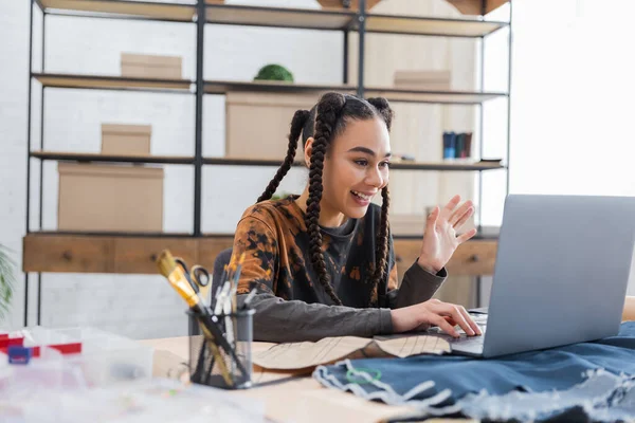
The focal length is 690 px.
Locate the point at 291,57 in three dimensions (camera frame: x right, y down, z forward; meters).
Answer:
(-0.15, -0.91, 4.05)

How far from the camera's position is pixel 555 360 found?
0.93m

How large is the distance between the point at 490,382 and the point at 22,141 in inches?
131

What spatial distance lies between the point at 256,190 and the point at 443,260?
8.58ft

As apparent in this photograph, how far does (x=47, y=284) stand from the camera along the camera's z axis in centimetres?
371

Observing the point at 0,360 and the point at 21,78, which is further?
the point at 21,78

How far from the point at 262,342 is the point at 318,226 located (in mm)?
416

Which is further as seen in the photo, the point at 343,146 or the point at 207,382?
the point at 343,146

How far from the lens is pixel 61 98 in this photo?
3680 mm

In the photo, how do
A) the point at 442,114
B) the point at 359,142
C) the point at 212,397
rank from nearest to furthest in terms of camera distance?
the point at 212,397
the point at 359,142
the point at 442,114

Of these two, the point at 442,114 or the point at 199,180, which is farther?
the point at 442,114

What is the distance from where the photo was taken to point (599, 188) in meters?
3.03

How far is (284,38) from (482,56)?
1.16m

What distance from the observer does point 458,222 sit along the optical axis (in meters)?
1.46

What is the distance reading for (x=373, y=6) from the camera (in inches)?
141

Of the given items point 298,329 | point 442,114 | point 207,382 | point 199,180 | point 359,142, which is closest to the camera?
point 207,382

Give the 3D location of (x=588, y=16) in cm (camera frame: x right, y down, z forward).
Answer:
(124, -89, 313)

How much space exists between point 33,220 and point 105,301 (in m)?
0.59

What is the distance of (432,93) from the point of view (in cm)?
345

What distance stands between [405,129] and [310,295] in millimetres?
2588

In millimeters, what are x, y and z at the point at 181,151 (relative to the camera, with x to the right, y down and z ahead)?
(-763, -336, 3852)

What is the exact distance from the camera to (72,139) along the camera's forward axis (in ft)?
12.1

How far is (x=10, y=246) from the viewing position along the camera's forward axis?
3529 mm
